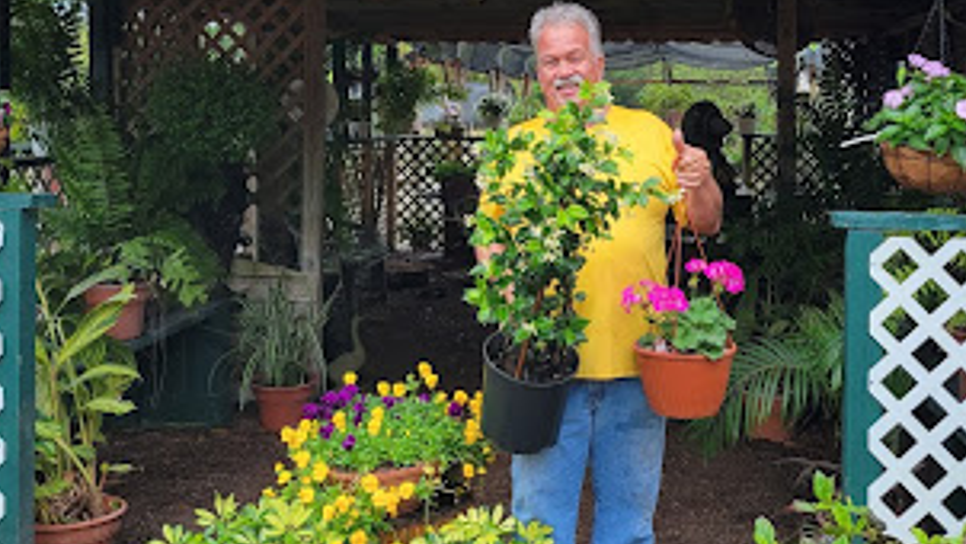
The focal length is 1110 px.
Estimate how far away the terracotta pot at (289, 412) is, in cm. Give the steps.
Opposite edges: (253, 392), (316, 392)
Physical span ≈ 29.1 cm
Span in pixels = 316 - 253 = 63 px
Distance from the camera = focal length * physical span / span in pixels = 1110 * 29.1 / 63 = 512.7 cm
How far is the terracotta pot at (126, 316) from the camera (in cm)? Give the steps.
Opposite edges: (84, 298), (149, 298)
Physical span ≈ 25.5 cm
Span in pixels = 149 - 84 = 65 px
Distance from the camera = focal length * physical span / span in pixels = 1110 * 25.5 / 65 = 435.5 cm
